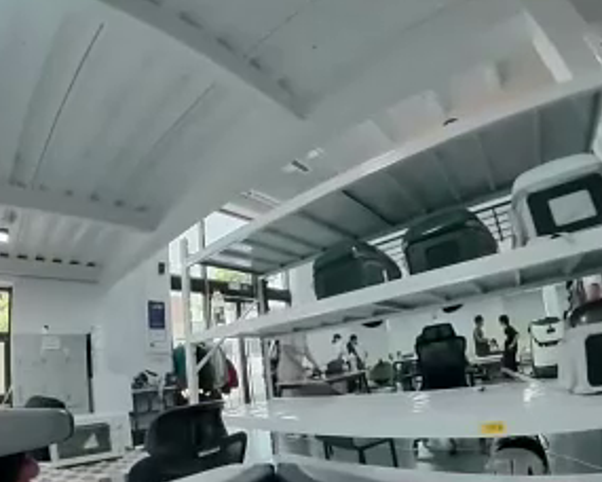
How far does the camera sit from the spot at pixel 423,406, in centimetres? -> Approx. 97.1 centimetres
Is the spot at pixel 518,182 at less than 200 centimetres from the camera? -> Yes
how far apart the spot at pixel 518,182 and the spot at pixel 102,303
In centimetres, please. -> Approx. 474.8 centimetres
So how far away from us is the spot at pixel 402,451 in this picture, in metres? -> Approx. 2.304 metres
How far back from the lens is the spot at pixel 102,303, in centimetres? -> Approx. 397.0 centimetres
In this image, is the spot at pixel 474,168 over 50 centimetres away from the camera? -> Yes
